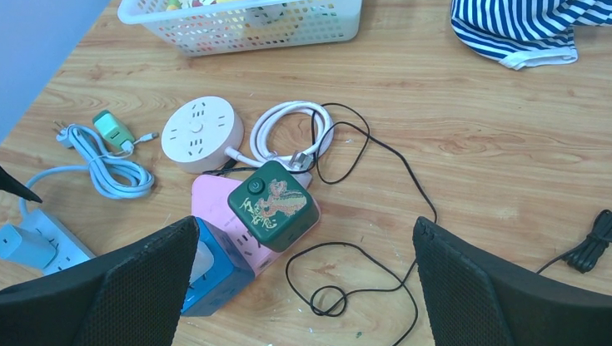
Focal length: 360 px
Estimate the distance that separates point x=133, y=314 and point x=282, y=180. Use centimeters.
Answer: About 20.5 cm
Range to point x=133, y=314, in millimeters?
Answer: About 100 mm
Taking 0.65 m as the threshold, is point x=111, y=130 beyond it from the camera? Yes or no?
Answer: No
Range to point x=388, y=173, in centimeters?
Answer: About 37.8 cm
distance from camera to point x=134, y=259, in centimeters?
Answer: About 10.2 cm
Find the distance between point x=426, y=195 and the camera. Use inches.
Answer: About 14.0 in
